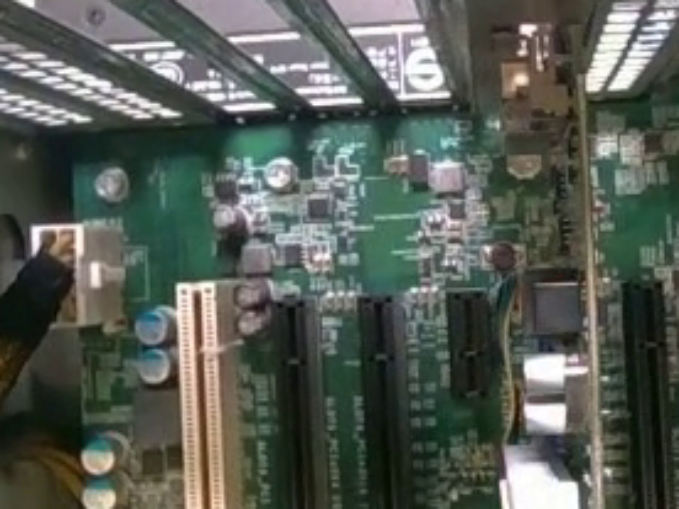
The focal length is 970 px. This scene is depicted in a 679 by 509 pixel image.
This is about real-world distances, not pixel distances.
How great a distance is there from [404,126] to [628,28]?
0.281 feet

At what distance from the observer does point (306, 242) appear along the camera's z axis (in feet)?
0.779

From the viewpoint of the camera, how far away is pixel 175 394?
9.34 inches

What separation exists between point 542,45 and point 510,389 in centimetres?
9.2

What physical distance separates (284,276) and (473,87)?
0.069 m

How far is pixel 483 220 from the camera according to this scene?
23.0 cm

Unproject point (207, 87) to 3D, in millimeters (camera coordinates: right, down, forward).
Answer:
(-26, -34, 202)

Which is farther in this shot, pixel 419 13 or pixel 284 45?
pixel 284 45

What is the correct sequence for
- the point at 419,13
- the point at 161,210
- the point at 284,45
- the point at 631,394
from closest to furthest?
1. the point at 419,13
2. the point at 284,45
3. the point at 631,394
4. the point at 161,210

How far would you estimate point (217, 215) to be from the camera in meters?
0.232

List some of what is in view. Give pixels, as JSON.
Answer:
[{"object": "gpu", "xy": [562, 360]}]

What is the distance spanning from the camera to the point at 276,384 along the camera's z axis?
0.778 ft

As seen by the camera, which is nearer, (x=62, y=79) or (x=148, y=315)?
(x=62, y=79)

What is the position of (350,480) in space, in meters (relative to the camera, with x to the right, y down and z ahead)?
(0.003, 0.054, 0.234)

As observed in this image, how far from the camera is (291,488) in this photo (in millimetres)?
235

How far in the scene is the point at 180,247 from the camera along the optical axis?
24.3 centimetres

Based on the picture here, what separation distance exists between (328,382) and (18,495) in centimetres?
7.4

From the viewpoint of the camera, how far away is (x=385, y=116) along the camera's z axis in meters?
0.234
